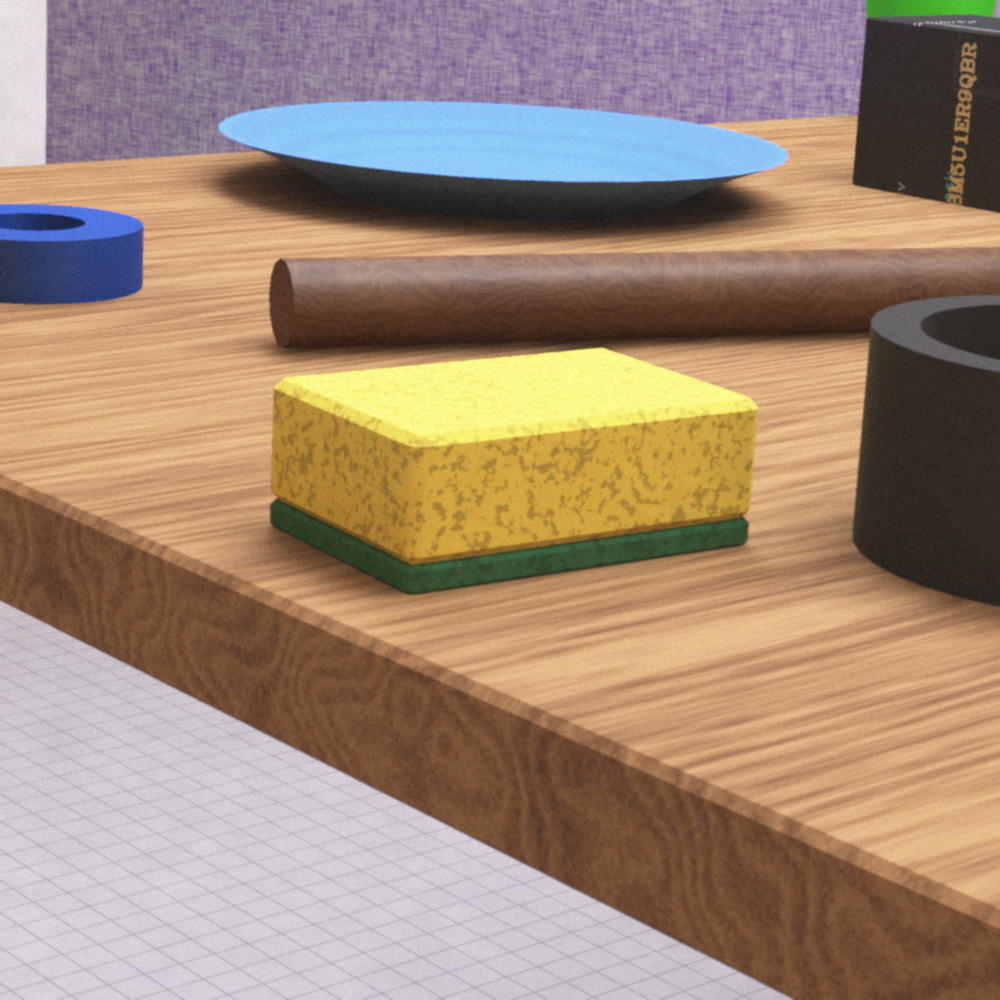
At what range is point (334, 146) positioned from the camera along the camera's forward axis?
107.9cm

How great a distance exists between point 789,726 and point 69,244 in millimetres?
384

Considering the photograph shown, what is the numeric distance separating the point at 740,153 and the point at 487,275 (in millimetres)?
339

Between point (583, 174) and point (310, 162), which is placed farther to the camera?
point (583, 174)

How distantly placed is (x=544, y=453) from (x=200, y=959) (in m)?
1.64

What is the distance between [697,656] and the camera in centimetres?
49.8

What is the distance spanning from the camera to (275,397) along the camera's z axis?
0.56m

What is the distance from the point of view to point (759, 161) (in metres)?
1.03

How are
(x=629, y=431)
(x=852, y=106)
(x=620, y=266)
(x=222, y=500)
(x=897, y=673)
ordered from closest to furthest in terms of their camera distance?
(x=897, y=673), (x=629, y=431), (x=222, y=500), (x=620, y=266), (x=852, y=106)

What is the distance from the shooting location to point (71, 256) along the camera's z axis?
2.574ft

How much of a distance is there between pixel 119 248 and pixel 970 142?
41.0 centimetres

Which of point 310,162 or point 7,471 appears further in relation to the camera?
point 310,162

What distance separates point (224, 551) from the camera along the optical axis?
21.59 inches

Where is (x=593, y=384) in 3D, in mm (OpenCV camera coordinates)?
(20, -25, 570)

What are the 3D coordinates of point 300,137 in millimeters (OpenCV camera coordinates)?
(-81, -146, 1072)

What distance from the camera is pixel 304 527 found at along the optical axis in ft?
1.82

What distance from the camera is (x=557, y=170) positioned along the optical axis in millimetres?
1083
